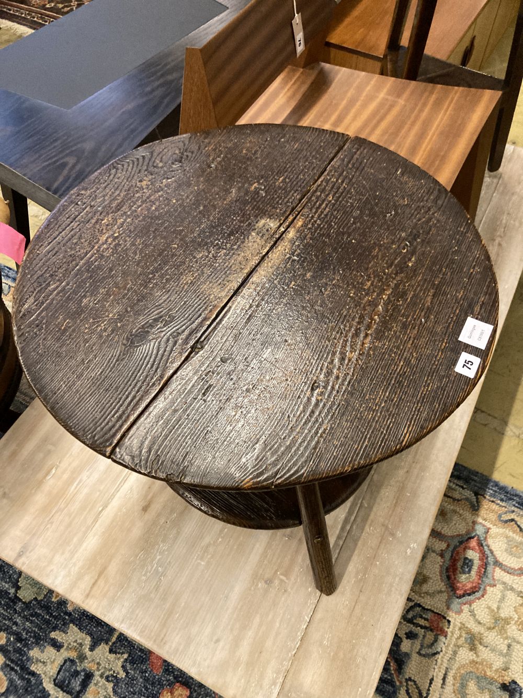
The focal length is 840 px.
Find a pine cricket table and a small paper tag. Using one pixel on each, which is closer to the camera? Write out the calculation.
Pine cricket table: pixel (257, 320), depth ≈ 101.8 cm
Small paper tag: pixel (298, 34), depth ≈ 143.5 cm
Depths: 101.8 < 143.5
Closer: pine cricket table
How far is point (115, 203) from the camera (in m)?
1.132
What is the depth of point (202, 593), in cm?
123.6
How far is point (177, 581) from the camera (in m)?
1.249
